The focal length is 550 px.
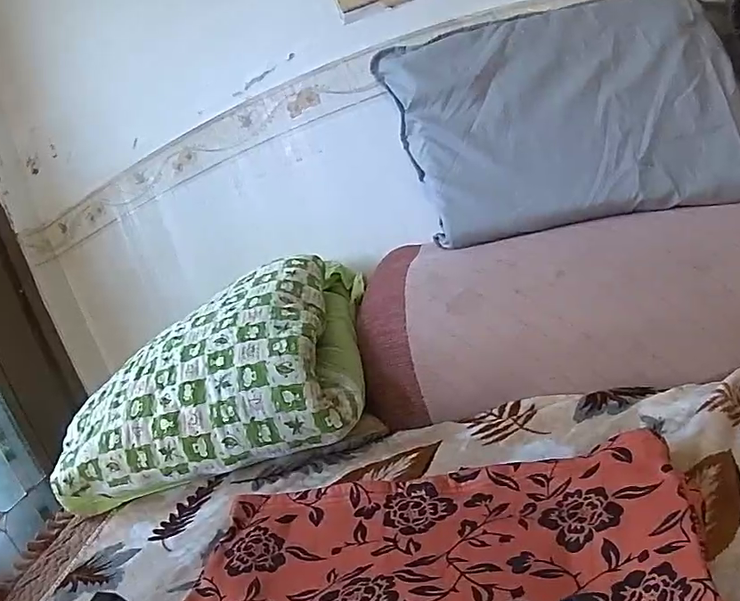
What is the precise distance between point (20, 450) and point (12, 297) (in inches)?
15.09

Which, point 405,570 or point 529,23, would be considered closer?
point 405,570

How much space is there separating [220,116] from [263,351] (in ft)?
1.953

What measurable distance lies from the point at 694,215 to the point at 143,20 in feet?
3.724

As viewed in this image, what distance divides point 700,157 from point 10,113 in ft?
5.079

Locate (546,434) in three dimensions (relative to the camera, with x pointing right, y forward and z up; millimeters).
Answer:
(212, 615, -152)

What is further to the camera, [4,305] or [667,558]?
[4,305]

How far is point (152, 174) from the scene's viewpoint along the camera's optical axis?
45.49 inches

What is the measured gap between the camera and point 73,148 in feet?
3.906

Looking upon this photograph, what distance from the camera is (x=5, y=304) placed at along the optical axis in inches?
44.88

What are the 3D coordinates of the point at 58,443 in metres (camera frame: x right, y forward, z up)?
(-0.777, 1.169, -0.320)

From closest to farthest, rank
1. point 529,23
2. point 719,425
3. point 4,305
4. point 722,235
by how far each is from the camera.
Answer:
point 719,425 → point 722,235 → point 529,23 → point 4,305

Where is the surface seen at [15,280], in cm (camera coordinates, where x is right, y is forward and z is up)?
(-88.4, 118.3, 10.1)

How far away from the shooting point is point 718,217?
2.264 feet

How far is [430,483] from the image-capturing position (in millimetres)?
542

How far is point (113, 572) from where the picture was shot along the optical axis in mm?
591

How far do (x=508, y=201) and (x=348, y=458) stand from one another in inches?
17.93

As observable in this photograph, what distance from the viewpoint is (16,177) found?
122.9 cm

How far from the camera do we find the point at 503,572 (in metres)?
0.392

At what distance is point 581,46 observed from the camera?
76.2cm

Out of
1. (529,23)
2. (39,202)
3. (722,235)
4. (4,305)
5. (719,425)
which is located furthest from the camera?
(39,202)

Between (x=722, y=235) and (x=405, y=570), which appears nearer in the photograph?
(x=405, y=570)

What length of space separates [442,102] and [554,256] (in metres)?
0.307
